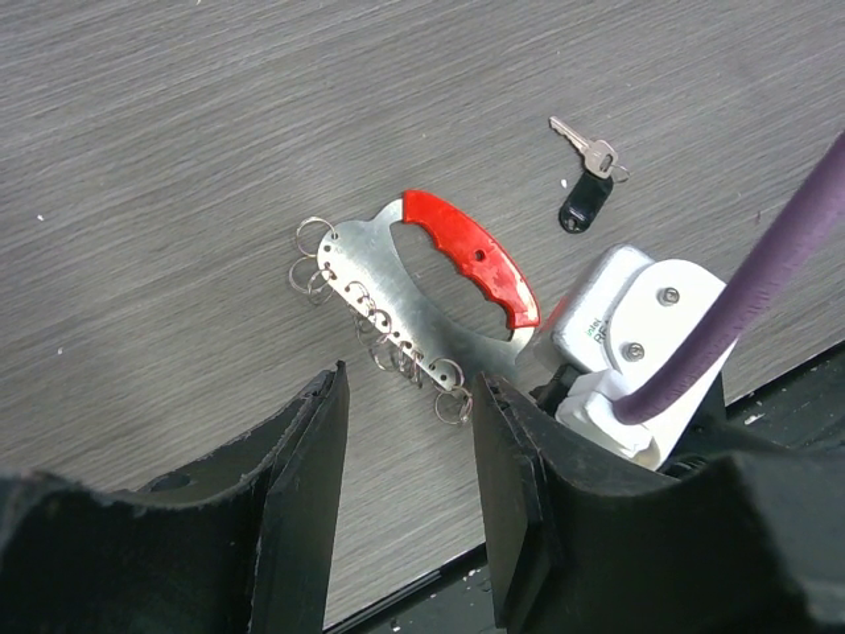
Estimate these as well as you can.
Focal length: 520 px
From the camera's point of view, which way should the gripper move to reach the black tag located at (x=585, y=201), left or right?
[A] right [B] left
A
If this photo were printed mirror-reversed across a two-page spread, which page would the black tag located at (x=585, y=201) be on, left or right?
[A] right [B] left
B
